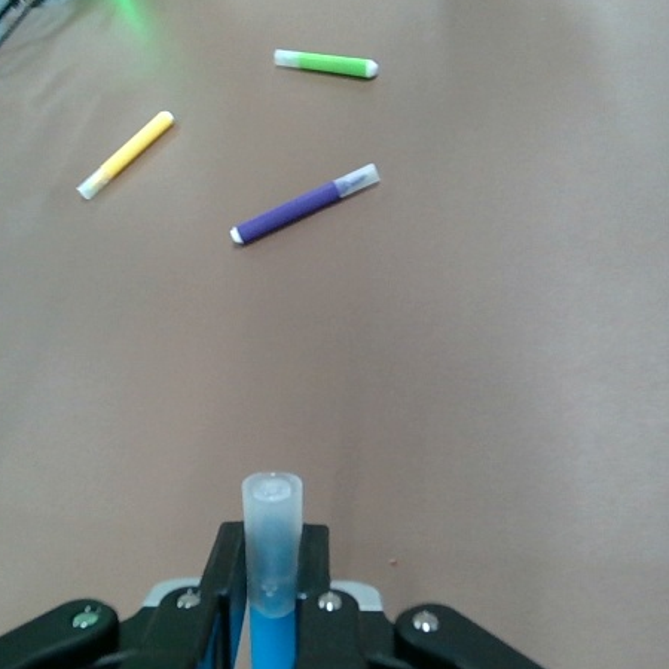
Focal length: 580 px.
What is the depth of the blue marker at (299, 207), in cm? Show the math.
Actual span ≈ 13.2 cm
Opposite edges: (234, 238), (376, 171)
Span in the image = √((376 - 234)² + (238 - 171)²) = 157 px
Distance = focal length × actual span / span in the image = 580 × 13.2 / 157 = 48.8 cm
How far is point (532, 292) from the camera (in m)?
0.378
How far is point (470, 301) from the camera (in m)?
0.390
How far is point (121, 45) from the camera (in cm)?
79.5
